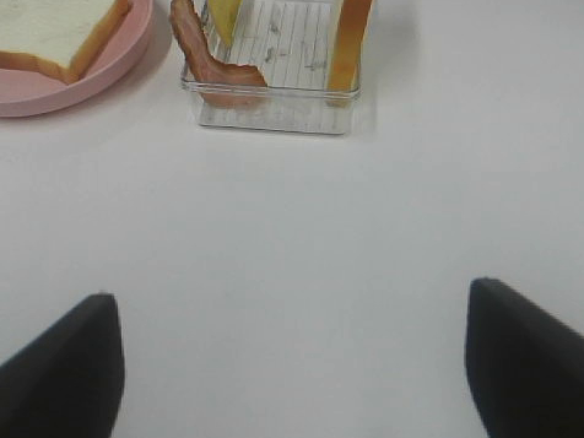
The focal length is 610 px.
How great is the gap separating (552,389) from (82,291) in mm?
350

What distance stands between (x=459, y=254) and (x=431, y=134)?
0.11m

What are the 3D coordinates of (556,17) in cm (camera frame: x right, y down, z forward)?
(24.1, -18.4, 55.4)

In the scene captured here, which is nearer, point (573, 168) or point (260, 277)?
point (260, 277)

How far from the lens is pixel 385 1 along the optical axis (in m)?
0.57

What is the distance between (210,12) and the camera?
494mm

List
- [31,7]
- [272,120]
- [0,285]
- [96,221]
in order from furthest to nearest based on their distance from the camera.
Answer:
[31,7] > [272,120] > [96,221] > [0,285]

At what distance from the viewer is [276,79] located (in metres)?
0.51

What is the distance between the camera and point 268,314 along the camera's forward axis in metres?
0.39

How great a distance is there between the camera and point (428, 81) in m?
0.51

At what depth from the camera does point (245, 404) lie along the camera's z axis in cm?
35.5

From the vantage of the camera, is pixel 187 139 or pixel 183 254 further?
pixel 187 139

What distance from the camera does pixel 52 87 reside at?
0.50m

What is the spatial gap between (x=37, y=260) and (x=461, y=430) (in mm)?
281

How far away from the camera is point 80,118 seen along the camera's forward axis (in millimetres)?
484

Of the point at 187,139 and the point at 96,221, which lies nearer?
the point at 96,221

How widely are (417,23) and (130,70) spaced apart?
260 millimetres

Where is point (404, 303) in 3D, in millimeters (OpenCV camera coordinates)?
(70, 52, 389)

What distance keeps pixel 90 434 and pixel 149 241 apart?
32.0cm

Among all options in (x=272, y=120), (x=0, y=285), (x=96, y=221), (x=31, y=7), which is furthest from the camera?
(x=31, y=7)

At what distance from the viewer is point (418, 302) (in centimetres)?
39.0

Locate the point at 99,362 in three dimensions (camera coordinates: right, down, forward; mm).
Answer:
(-33, 24, 107)

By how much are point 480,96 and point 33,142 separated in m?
0.35
